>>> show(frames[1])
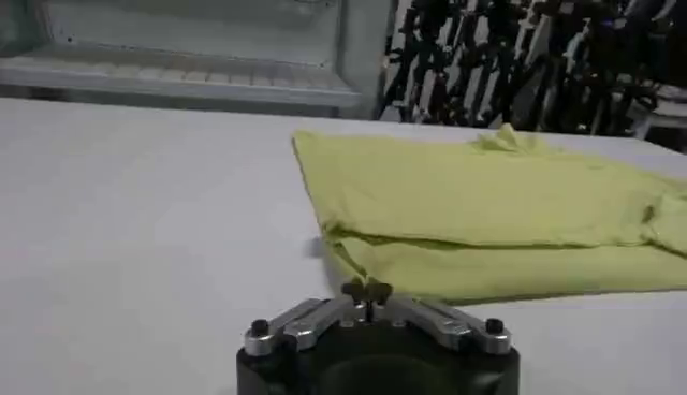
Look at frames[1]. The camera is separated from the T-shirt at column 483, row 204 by 36.6 cm.
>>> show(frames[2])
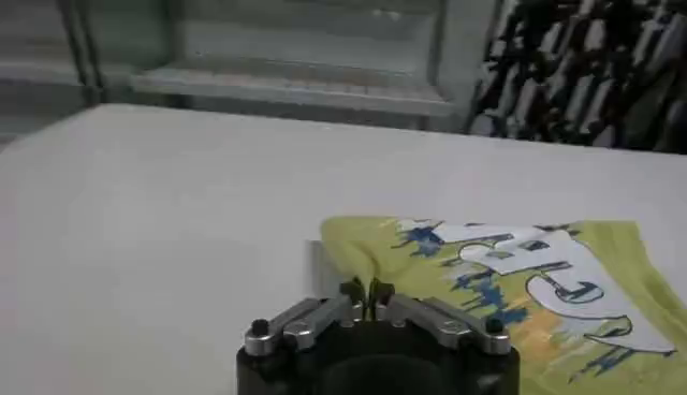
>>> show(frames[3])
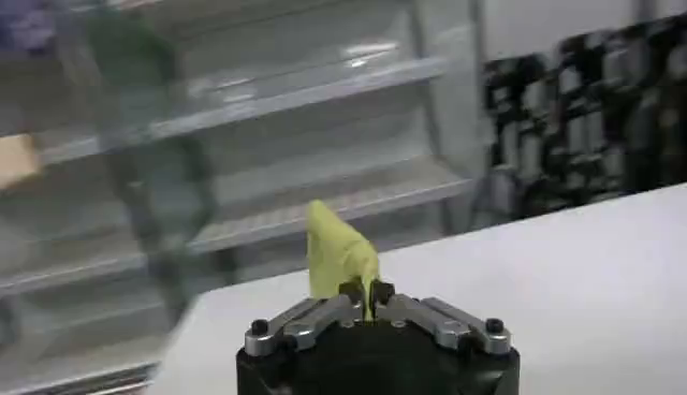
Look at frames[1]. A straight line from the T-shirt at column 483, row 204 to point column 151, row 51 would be 118.0 cm long.
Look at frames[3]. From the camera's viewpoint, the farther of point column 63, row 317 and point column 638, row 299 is point column 63, row 317.
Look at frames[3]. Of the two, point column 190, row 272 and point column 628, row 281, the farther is point column 190, row 272.
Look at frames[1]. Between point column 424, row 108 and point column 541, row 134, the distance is 51.8 cm.
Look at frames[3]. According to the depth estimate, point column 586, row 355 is 35.3 cm from the camera.
